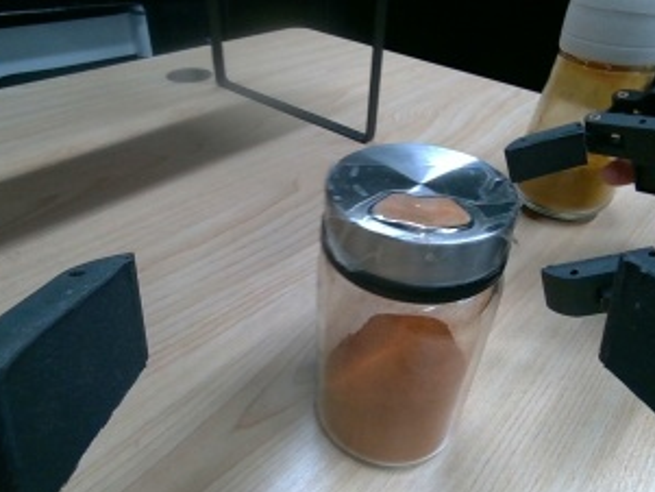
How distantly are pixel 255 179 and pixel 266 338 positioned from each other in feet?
0.326

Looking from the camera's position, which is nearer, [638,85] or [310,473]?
[310,473]

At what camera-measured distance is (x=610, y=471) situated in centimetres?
10.5

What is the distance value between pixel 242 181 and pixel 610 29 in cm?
15.0

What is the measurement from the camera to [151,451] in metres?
0.107

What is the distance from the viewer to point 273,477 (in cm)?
10.3

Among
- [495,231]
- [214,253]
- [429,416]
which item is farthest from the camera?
[214,253]

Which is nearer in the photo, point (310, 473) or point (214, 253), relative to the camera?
point (310, 473)

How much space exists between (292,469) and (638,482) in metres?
0.076

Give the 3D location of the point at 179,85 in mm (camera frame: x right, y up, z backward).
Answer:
(-104, 112, -330)

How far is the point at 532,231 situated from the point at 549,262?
20 millimetres

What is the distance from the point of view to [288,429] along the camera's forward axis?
113 millimetres

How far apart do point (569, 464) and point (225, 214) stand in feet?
0.469

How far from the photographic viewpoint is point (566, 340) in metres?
0.137

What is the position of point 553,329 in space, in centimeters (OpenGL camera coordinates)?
(6.8, -2.5, -14.1)

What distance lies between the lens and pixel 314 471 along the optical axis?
104mm

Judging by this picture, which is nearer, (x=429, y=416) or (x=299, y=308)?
(x=429, y=416)

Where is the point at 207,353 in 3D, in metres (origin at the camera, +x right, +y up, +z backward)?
(-0.033, -0.030, -0.132)

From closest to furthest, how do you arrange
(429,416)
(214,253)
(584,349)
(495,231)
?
(495,231) < (429,416) < (584,349) < (214,253)

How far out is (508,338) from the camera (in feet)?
0.452

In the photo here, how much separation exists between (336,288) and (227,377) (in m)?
0.055

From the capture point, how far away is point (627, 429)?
0.371 ft

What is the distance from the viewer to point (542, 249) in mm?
179
